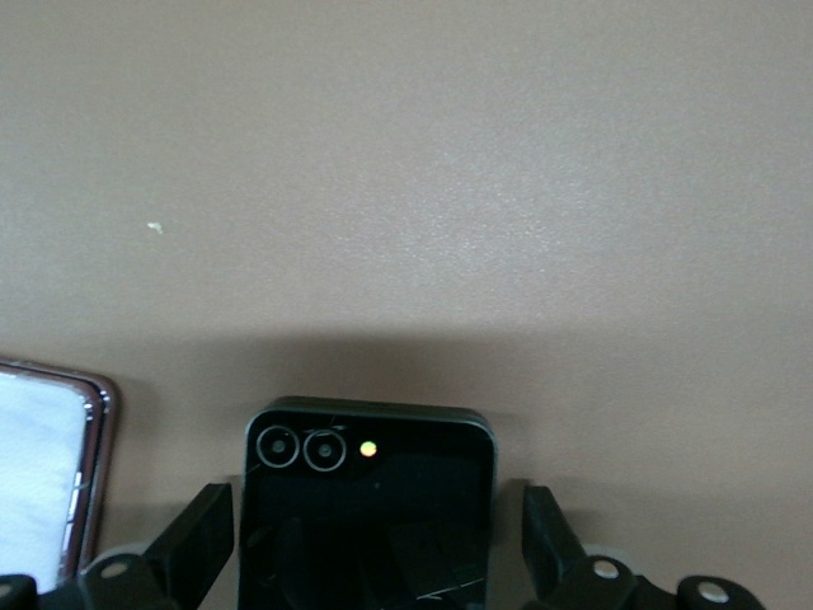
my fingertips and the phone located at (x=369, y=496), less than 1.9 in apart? yes
